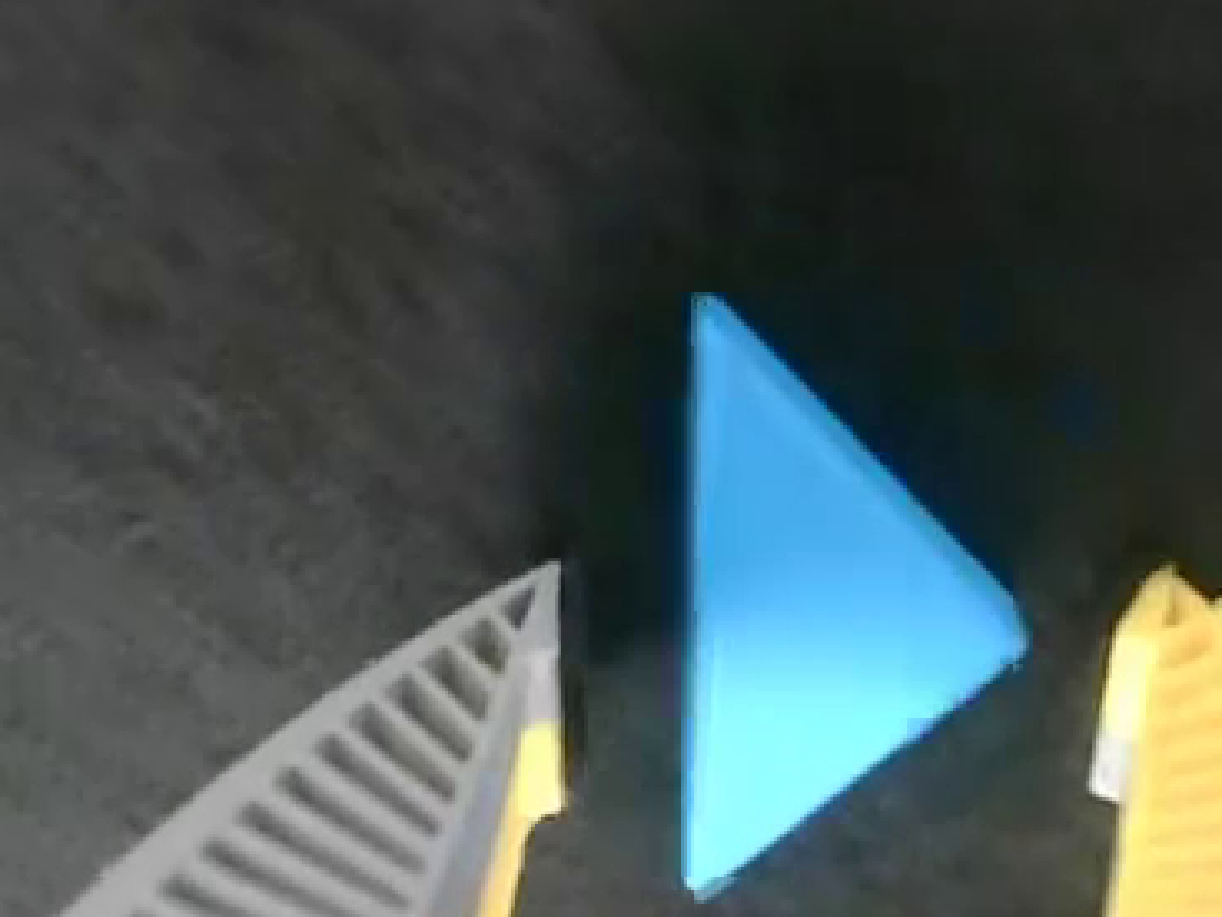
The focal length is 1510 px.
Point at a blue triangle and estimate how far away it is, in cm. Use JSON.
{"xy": [845, 629], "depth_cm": 11.2}
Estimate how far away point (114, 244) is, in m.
0.109
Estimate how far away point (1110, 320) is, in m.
0.106
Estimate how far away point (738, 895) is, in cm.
12.5
